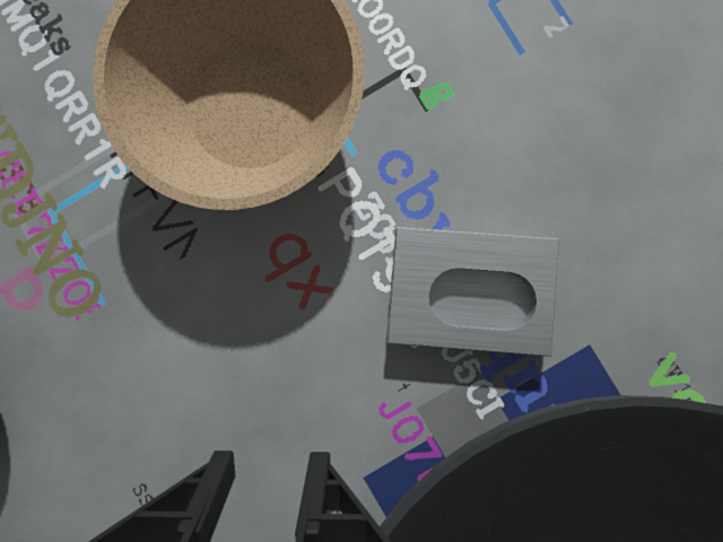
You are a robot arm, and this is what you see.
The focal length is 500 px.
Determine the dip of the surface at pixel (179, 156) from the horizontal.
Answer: approximately 54 degrees
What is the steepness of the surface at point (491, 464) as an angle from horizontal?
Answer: approximately 43 degrees
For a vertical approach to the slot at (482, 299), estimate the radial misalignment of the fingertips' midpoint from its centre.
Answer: approximately 8.8cm
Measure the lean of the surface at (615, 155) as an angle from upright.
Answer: approximately 90 degrees
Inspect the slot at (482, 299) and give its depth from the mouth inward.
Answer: approximately 1.0cm
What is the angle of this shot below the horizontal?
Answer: approximately 87 degrees
